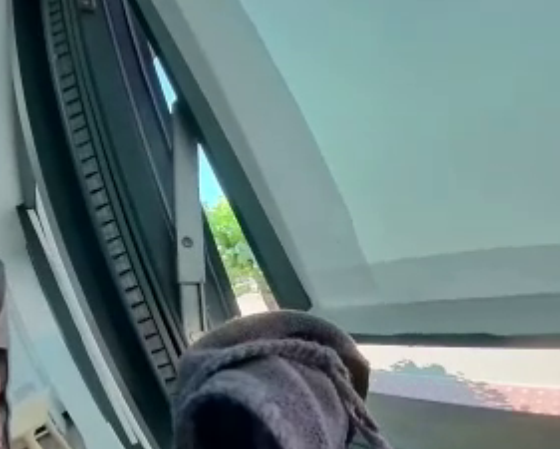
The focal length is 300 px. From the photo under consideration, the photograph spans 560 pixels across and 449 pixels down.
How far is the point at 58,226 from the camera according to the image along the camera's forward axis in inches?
9.55

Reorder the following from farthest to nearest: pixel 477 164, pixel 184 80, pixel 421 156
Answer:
1. pixel 184 80
2. pixel 421 156
3. pixel 477 164

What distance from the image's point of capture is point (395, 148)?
24.4 centimetres

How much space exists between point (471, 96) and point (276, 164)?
194 mm

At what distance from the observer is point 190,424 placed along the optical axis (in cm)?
6.2

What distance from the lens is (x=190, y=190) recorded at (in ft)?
1.022

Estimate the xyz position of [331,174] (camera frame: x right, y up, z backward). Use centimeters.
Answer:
(4.8, 4.8, -29.1)

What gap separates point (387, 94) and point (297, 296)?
0.221 metres

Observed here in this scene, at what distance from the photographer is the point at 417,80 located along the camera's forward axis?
0.711ft

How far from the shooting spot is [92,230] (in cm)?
25.3

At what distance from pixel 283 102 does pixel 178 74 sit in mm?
116

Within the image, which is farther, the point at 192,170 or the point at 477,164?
the point at 192,170

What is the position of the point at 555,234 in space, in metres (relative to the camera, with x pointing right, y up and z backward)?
(0.194, 0.007, -0.174)

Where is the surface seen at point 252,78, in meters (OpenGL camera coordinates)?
(-0.028, 0.150, -0.314)

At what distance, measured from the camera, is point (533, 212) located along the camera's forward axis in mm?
183

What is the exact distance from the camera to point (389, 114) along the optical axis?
0.239 meters

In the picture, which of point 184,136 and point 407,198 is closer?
point 407,198

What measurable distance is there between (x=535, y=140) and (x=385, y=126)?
0.111m

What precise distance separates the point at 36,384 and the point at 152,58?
3.649 m

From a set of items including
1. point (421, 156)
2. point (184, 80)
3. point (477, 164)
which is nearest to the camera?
point (477, 164)

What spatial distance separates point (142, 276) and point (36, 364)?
347.5 cm

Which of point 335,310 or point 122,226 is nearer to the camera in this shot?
point 122,226

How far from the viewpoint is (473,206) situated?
21.3 centimetres
